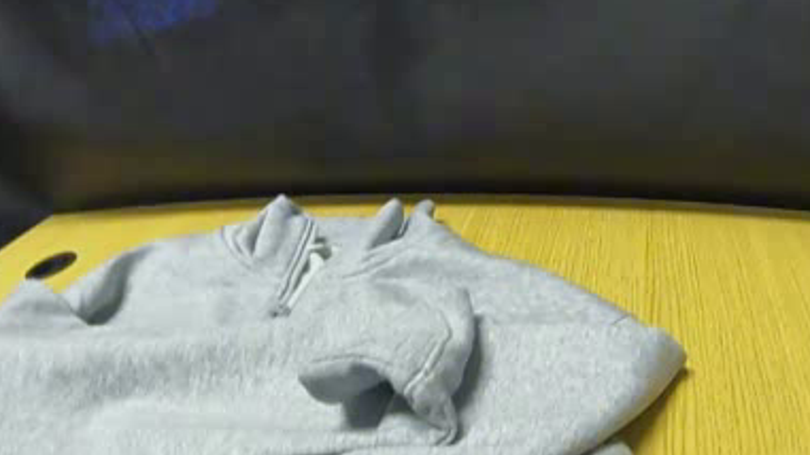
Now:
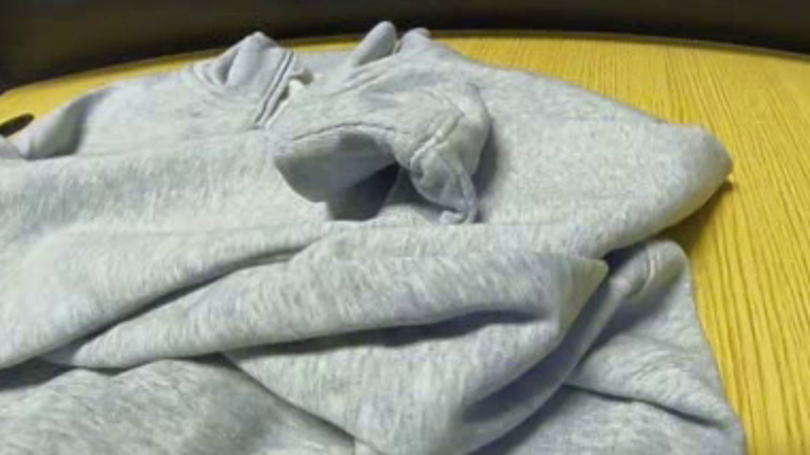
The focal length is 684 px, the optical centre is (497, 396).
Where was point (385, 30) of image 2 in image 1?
[394, 209]
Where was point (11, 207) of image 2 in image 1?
[75, 379]
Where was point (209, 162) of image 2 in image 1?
[243, 351]
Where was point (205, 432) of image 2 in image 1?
out of view
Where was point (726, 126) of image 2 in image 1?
[691, 306]
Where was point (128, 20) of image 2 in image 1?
[163, 166]
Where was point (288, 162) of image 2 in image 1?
[309, 379]
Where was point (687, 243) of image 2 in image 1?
[636, 439]
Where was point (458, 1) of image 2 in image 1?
[463, 169]
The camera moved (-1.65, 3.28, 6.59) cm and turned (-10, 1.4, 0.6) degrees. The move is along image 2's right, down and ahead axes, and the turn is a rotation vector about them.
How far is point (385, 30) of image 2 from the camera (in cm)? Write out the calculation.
Same point in image 1: (394, 209)
Lens distortion: too large to triangulate
Depth ≈ 39.2 cm
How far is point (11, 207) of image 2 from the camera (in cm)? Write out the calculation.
Same point in image 1: (75, 379)
Lens distortion: too large to triangulate
Depth ≈ 23.2 cm
